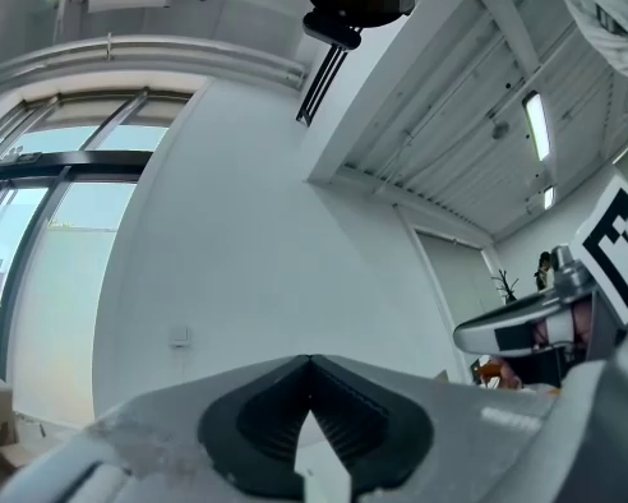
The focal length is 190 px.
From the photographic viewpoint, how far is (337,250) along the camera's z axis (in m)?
1.273

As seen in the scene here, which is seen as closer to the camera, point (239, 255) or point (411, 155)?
point (239, 255)

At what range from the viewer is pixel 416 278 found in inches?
61.39

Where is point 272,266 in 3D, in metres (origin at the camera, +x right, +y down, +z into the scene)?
(-0.219, 0.078, 1.000)

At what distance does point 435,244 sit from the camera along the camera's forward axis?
253.1cm

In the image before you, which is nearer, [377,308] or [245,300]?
[245,300]

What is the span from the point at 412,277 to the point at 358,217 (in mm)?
691

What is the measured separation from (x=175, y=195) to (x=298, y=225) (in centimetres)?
76.6

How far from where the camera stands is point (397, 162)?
5.815 ft

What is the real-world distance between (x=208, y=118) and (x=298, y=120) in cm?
110.5

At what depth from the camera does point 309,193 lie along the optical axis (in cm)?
145.8

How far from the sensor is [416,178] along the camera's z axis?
6.537 feet

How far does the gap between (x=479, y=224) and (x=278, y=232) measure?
4.228 meters

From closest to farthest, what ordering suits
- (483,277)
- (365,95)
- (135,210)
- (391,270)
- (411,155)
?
(135,210) → (365,95) → (391,270) → (411,155) → (483,277)

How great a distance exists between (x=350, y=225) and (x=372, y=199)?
580mm

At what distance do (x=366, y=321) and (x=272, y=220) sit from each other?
0.838m

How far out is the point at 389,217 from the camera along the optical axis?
185.4 centimetres

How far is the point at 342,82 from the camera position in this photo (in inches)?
43.37

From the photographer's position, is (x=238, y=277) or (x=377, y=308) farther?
(x=377, y=308)

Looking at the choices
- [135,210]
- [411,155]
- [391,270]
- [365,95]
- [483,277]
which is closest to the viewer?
[135,210]

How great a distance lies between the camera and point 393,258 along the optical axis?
1.532 meters

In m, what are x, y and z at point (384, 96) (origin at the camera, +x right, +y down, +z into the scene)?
(0.451, -0.973, 0.995)

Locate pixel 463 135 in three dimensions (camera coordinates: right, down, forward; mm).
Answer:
(1522, -1175, 1523)
